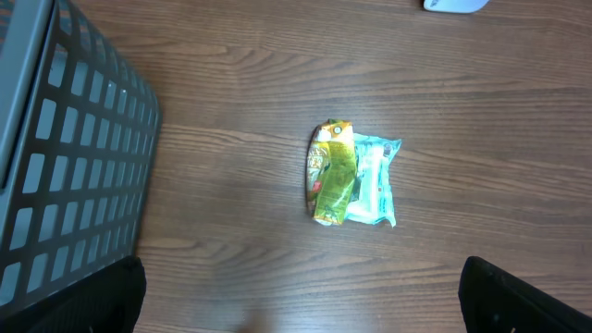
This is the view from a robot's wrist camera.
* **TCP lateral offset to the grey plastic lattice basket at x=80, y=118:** left 16.7cm
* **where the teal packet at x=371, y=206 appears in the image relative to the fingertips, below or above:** above
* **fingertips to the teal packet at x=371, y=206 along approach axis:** 26.6cm
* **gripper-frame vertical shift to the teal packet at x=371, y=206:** down 15.1cm
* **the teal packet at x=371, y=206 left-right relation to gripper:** right
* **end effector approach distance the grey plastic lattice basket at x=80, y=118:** 15.3cm
